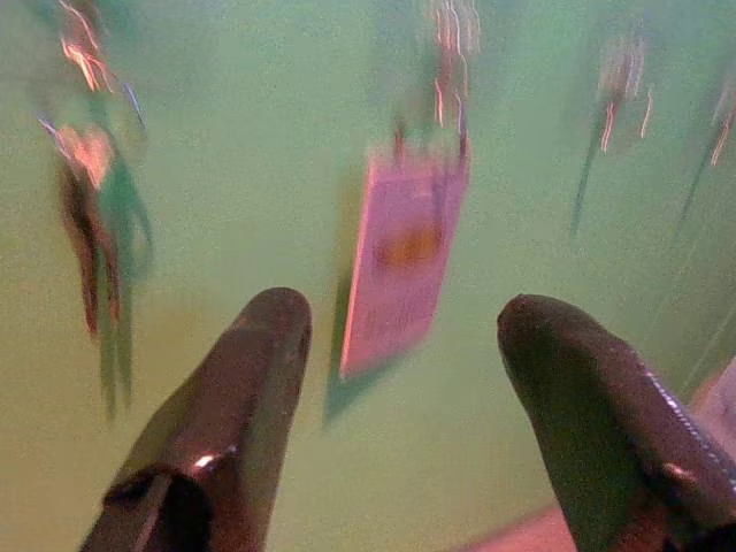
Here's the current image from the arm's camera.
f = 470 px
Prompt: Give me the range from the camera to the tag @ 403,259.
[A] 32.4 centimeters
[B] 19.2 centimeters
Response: [B]

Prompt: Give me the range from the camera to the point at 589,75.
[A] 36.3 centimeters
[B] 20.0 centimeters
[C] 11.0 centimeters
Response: [B]

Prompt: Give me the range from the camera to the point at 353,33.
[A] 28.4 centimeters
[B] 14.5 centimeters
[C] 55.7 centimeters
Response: [B]

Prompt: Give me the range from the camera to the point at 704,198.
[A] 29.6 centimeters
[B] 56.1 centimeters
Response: [A]

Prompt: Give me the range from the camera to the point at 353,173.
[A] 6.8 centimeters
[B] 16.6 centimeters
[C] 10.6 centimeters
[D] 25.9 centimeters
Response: [B]

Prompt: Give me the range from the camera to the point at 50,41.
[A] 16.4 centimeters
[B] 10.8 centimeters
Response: [B]

